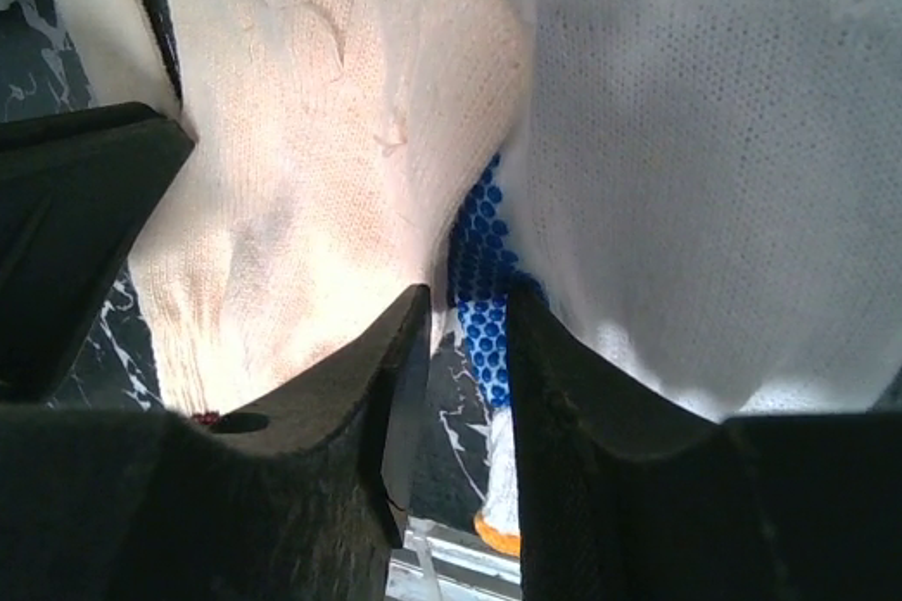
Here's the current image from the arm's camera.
(1) Say how far the tool tip is from the blue-dotted glove near (488,258).
Solution: About 1.1 cm from the blue-dotted glove near (488,258).
(2) Along the direction of approach, how far does the white glove near (755,49) lie ahead of the tips?
Solution: Still 1.2 cm.
(3) What side-to-side motion aligns the claw with the white glove near (755,49)?
Solution: Around 4.8 cm to the right.
